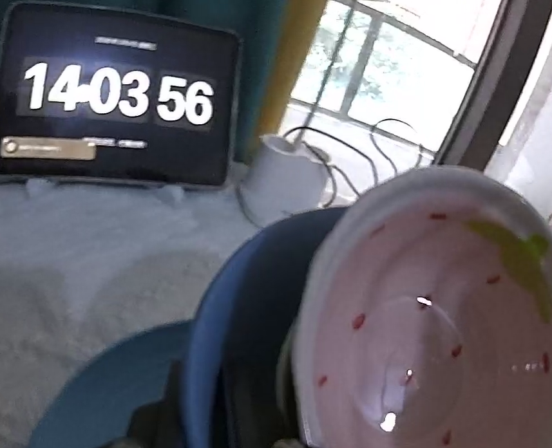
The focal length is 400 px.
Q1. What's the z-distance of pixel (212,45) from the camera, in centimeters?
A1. 38.1 cm

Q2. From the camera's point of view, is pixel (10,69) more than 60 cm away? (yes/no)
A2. no

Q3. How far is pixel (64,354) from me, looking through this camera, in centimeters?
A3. 19.6 cm

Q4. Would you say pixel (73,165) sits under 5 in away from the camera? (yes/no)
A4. no

